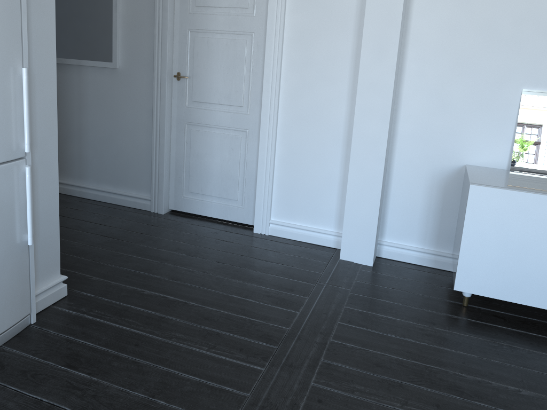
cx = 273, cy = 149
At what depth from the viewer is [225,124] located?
11.9ft

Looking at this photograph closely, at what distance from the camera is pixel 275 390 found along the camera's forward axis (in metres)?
1.90

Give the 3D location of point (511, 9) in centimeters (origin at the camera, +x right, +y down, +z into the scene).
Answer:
(142, -83, 281)

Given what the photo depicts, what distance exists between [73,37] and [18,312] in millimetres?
2457

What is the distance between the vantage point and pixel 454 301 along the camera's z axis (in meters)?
2.74

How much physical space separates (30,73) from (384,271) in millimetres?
2355

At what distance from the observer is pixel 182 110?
3.73 m

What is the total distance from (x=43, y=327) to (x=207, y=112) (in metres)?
1.91

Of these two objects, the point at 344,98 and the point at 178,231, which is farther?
the point at 178,231

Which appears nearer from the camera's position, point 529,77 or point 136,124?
point 529,77

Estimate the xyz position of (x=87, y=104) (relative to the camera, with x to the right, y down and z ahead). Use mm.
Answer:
(-1564, -376, 3963)

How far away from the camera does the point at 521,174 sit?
7361 mm

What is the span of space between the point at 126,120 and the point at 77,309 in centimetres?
181

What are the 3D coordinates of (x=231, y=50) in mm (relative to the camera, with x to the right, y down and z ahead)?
(-313, -731, 3507)

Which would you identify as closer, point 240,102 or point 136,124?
point 240,102

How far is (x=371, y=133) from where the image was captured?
300 cm

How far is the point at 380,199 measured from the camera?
120 inches

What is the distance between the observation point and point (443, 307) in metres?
2.67

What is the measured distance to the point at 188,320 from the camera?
7.75 ft

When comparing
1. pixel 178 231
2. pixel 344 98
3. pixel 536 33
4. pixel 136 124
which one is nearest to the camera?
pixel 536 33

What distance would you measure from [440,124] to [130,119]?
239cm

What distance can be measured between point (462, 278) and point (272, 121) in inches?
63.4

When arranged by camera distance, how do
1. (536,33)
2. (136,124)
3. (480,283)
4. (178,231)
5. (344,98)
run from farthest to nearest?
(136,124)
(178,231)
(344,98)
(536,33)
(480,283)
